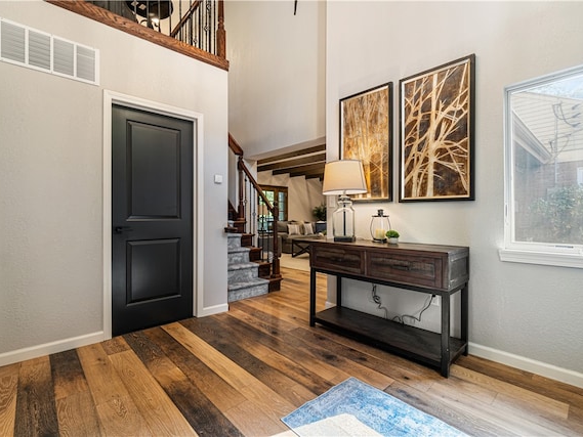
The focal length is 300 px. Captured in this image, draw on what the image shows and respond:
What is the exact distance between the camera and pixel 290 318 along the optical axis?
3.06m

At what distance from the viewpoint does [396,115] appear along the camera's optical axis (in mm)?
2707

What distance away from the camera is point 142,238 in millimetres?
2786

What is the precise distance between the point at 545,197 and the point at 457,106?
0.90 metres

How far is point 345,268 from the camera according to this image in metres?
2.53

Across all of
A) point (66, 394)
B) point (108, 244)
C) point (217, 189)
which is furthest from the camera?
point (217, 189)

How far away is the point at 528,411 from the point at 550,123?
5.97ft

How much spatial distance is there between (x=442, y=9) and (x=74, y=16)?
2.99 m

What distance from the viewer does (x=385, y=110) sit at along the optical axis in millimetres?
2774

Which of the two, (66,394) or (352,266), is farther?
(352,266)

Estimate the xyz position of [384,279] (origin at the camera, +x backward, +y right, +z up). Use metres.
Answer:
(-2.27, 0.72, -0.47)

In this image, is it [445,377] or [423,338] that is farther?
[423,338]

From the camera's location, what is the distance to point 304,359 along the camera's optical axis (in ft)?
7.21

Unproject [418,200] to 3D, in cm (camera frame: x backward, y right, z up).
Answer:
(-256, 110, 16)

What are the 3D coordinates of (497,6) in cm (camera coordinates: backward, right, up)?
(-215, 149, 154)

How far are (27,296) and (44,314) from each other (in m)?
0.19

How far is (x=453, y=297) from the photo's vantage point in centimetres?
240

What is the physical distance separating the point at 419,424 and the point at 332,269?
131 centimetres

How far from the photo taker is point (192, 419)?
5.12 ft

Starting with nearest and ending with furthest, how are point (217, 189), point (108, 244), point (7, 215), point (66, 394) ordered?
point (66, 394) < point (7, 215) < point (108, 244) < point (217, 189)

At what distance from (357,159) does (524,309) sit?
1833 millimetres

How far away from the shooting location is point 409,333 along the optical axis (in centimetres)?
245
